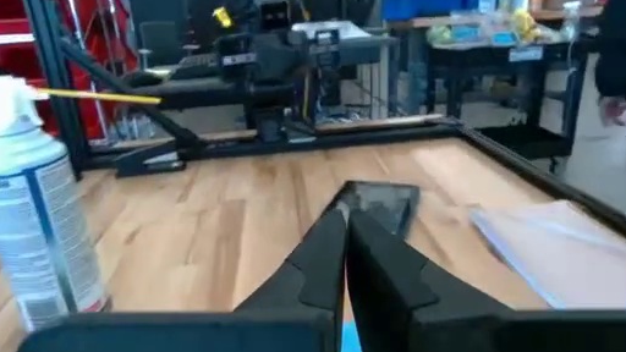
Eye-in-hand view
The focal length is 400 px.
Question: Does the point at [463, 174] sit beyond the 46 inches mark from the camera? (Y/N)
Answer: N

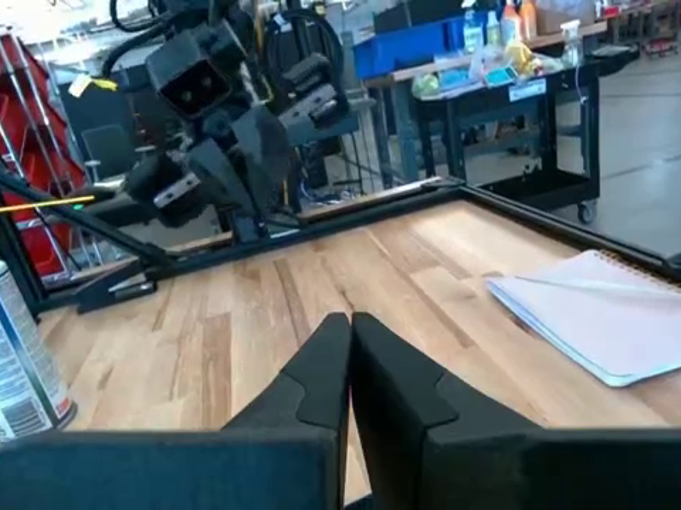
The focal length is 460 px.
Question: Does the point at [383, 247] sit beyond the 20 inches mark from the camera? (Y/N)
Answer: Y

